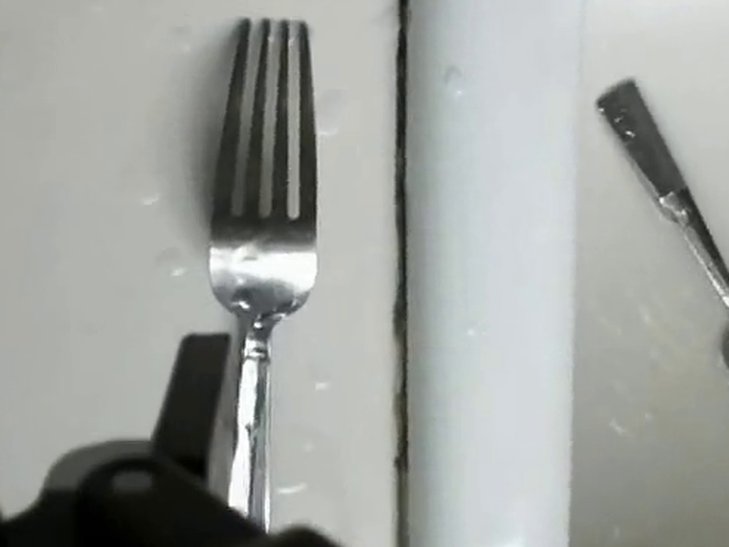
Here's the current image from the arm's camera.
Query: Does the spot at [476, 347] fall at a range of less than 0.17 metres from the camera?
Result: no
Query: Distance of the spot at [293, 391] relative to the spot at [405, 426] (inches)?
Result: 1.3 inches
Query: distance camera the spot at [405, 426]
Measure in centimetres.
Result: 29.6 centimetres
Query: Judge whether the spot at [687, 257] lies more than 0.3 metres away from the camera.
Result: yes
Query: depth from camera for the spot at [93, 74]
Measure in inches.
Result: 10.5 inches
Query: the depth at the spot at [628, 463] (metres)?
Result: 0.496 metres
